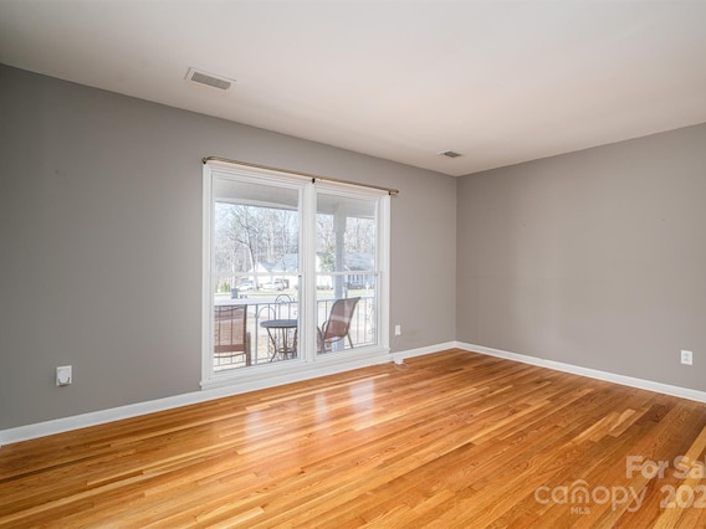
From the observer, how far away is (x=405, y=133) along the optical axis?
3803 mm

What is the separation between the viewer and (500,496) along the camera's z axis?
201 cm

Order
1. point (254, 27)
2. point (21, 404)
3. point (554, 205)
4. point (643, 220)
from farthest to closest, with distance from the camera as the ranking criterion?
point (554, 205), point (643, 220), point (21, 404), point (254, 27)

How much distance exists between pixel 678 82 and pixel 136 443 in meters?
4.49

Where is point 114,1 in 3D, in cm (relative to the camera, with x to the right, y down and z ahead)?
(-120, -132, 192)

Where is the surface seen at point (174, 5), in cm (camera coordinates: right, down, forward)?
(-91, -132, 195)

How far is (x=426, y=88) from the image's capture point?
283cm

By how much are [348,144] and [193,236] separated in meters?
1.93

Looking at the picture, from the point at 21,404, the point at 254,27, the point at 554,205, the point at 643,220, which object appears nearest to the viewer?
the point at 254,27

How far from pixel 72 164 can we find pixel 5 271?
85 centimetres

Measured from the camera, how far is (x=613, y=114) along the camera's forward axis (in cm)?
323

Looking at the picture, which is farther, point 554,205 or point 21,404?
point 554,205

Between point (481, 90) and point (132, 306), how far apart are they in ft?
10.4

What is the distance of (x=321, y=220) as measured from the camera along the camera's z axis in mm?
4176

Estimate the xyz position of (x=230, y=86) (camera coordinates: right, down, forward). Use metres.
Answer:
(-0.91, -1.32, 2.82)

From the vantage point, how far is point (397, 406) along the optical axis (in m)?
3.25

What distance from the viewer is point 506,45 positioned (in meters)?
2.24

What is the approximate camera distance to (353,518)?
182 cm

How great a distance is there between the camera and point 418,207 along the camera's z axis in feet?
16.6

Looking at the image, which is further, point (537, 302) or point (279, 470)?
point (537, 302)

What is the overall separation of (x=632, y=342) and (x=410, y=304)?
2.39 metres

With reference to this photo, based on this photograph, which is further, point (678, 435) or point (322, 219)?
point (322, 219)

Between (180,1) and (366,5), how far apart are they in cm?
93
